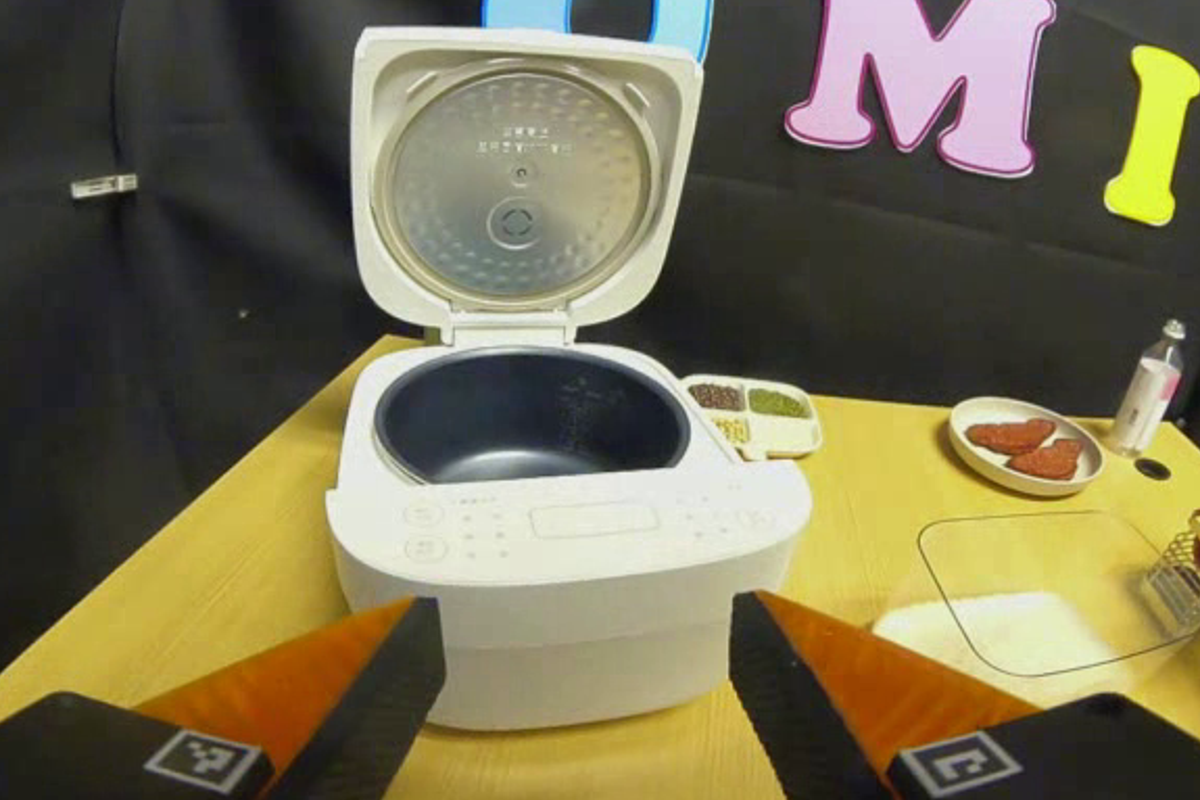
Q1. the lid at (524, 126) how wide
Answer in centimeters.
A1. 22.6 centimeters

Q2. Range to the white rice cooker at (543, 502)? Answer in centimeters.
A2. 27.8 centimeters

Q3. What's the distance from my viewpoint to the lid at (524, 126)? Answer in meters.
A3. 0.420 meters

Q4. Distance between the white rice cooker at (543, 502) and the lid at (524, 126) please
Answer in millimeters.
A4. 270 millimeters

